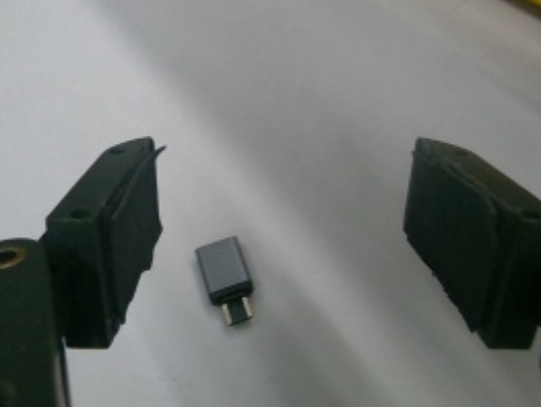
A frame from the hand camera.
Q: width of the small grey USB adapter (m)? Just the number.
A: 0.014
Q: I'd like the distance from the camera to the small grey USB adapter. I need it in m. Just the number.
A: 0.140
Q: How long is the small grey USB adapter at its longest point (m)? Just the number.
A: 0.026
